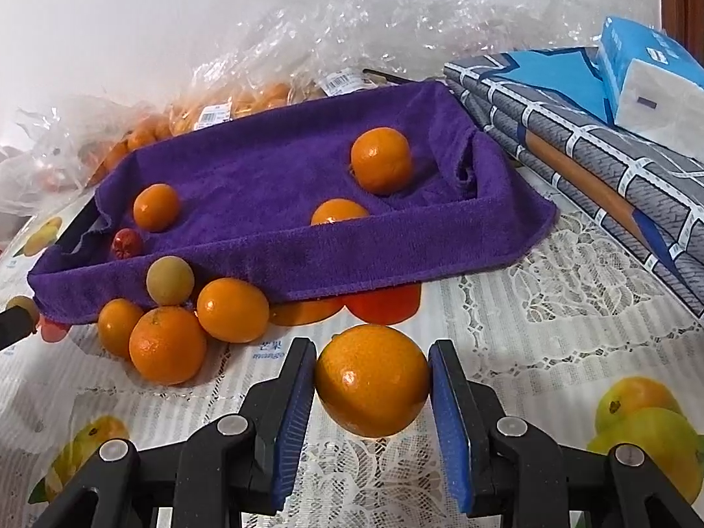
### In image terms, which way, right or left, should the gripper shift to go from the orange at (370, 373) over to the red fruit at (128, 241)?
left

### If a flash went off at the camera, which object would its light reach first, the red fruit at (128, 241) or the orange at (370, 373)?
the orange

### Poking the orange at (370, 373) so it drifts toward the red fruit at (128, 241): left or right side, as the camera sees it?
right

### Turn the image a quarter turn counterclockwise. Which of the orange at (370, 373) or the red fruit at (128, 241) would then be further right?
the orange

